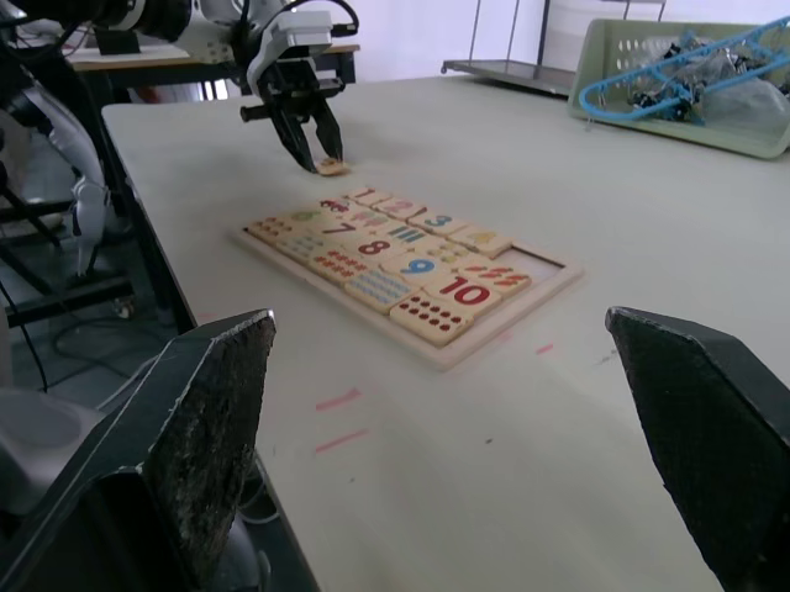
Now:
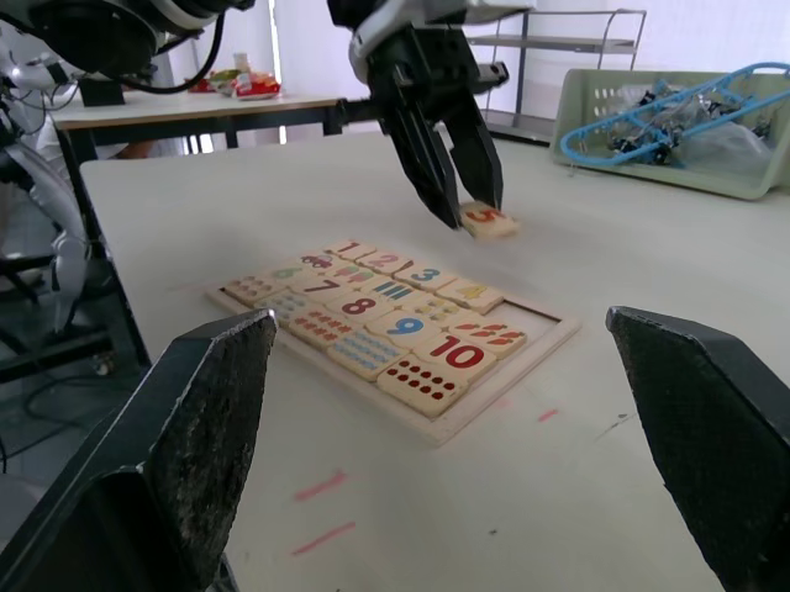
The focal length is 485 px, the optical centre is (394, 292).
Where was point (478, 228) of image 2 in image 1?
moved
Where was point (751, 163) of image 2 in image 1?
[772, 121]
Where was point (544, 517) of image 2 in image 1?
[534, 430]
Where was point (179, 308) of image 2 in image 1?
[206, 246]
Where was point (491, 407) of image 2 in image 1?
[494, 340]
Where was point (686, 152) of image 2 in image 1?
[707, 108]
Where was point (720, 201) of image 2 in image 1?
[735, 159]
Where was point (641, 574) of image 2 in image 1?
[613, 476]
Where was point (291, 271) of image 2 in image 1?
[311, 214]
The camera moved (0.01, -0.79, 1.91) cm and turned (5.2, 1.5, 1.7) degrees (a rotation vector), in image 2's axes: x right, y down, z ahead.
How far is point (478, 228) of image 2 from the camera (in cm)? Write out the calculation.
Match in image 1: it moved, so can't triangulate
Estimated depth ≈ 25.3 cm
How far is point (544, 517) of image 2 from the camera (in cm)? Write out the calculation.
Match in image 1: (534, 430)
Lens distortion: small
Corrected for the turn = (534, 430) rotated by (-5.2, -1.5, -1.7) degrees = (529, 474)
Shift in y = 474 - 517 = -43 px
Pixels from centre = 474 - 292 = 182 px
Depth = (focal length × move down - pixels from centre × move ahead) / shift = (485 × (-0.79) - 182 × 1.91) / (-43) = (-383.15 - 347.62) / (-43) = -730.77 / (-43) = 17.0 cm
